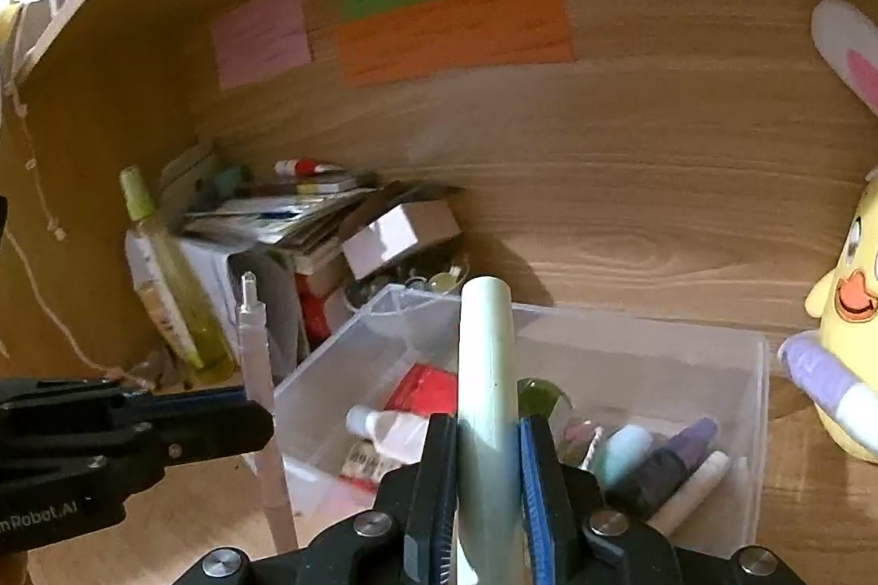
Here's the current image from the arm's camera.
Can the hand, opened 4 inches, get around the small box at column 405, row 229? True or false? Answer: true
Please report the distance between the lens and the pale translucent tube at column 488, row 515. In inches, please. Tell me briefly. Answer: The camera is separated from the pale translucent tube at column 488, row 515 by 4.1 inches.
What size is the small box at column 405, row 229 along its longest edge? In inches, please. Tell me briefly. Answer: The actual length of the small box at column 405, row 229 is close to 3.8 inches.
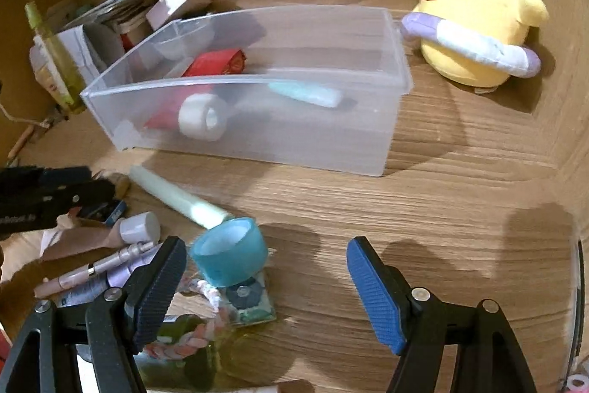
Can the hand, opened 2 inches, get around the blue tape roll at column 230, row 252? True or false? Answer: true
Please report the distance between the lens and the blue tape roll at column 230, row 252. In inches, please. Tell me briefly. Answer: The camera is separated from the blue tape roll at column 230, row 252 by 4.7 inches.
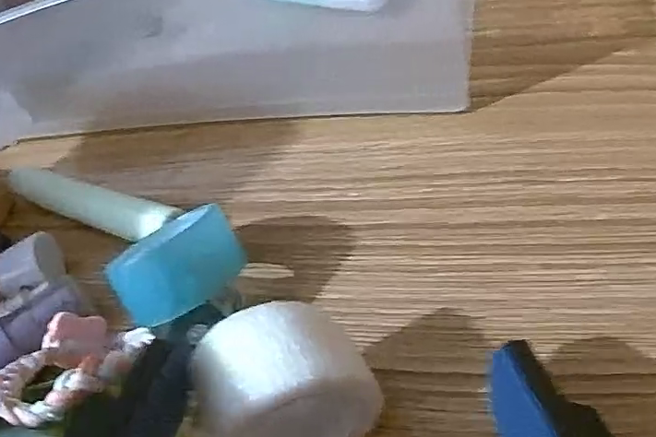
Please report the distance between the lens and the white tape roll at column 286, row 390. In inches, please. Tell me briefly. Answer: The camera is separated from the white tape roll at column 286, row 390 by 4.1 inches.
